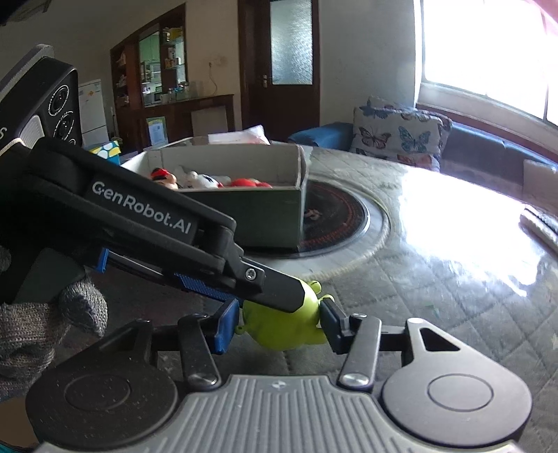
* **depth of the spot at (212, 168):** 0.426 meters.
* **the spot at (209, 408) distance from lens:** 0.046 meters.
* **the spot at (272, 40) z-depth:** 2.096 meters.
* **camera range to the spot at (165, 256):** 0.082 meters.
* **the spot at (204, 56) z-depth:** 2.251 meters.
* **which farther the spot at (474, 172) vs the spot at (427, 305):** The spot at (474, 172).
